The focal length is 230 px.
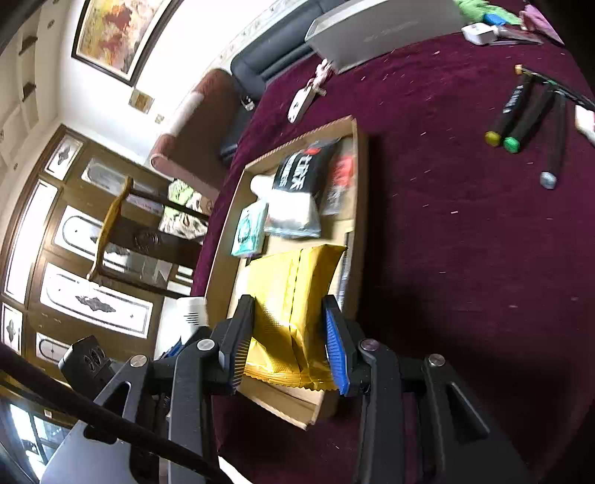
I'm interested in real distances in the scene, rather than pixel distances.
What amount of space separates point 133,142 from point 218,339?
3028 millimetres

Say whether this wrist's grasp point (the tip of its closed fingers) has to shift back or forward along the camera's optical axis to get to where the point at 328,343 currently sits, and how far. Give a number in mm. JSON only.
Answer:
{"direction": "back", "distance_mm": 37}

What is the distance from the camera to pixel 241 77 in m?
1.210

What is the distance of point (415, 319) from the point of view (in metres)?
0.145

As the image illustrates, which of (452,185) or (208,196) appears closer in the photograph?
(452,185)

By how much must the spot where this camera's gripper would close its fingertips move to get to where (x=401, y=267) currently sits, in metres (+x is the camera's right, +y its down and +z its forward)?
(0.092, -0.017, 0.039)

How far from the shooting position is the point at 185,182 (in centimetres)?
122.5

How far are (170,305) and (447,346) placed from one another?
270.6cm

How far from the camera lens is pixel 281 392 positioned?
7.61 inches

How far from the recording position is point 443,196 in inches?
6.24

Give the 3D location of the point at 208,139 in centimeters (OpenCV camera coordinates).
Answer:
(-51.3, -69.1, 133.5)

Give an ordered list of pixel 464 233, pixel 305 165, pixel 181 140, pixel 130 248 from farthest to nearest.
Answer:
pixel 181 140 > pixel 130 248 > pixel 305 165 > pixel 464 233

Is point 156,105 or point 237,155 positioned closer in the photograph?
point 237,155

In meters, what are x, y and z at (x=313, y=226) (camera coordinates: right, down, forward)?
(0.026, -0.017, 0.217)

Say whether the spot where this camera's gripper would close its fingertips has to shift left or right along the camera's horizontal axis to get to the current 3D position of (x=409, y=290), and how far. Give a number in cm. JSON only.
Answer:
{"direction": "right", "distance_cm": 9.5}

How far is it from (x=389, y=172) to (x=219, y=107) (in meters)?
1.623

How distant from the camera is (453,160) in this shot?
15.8 cm

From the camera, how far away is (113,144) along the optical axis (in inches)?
83.51

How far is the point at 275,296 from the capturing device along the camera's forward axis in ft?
0.362

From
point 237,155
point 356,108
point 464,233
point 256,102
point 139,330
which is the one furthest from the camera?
point 139,330

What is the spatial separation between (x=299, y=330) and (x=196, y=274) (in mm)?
338

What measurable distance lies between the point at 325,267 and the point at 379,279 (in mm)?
93

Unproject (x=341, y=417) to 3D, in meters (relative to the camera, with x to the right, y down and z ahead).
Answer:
(0.046, 0.145, 0.148)

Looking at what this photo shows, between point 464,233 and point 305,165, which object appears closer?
point 464,233

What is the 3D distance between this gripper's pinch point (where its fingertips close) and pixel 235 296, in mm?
189

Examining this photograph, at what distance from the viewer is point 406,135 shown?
0.662 feet
